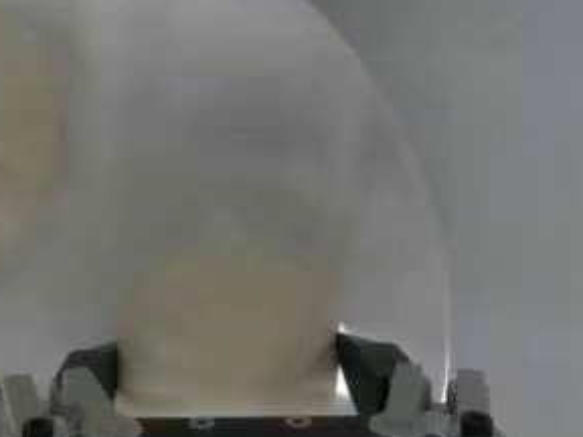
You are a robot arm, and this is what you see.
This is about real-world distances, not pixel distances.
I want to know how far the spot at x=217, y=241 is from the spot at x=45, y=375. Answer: 74 millimetres
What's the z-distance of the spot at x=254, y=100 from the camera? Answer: 226 millimetres
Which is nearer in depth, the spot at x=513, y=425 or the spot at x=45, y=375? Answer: the spot at x=45, y=375
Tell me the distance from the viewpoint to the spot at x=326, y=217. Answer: 240 millimetres
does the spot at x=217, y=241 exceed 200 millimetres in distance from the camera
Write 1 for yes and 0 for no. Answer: 1
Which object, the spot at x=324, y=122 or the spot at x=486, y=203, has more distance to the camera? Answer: the spot at x=486, y=203
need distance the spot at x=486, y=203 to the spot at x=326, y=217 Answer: 79 millimetres
